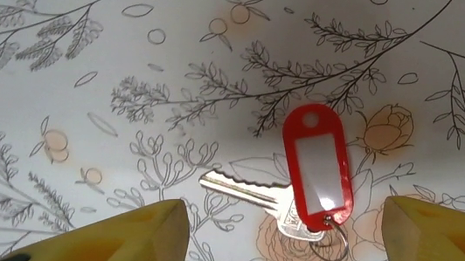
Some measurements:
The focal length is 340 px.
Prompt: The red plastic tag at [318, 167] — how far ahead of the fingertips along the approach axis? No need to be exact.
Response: about 0.03 meters

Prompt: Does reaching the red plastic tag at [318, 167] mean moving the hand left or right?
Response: right

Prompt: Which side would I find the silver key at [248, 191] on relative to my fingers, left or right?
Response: left

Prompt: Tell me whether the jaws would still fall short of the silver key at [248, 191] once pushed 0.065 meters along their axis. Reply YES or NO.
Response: NO

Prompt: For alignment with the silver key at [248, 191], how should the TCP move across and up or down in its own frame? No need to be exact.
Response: 0.01 meters left and 0.02 meters down

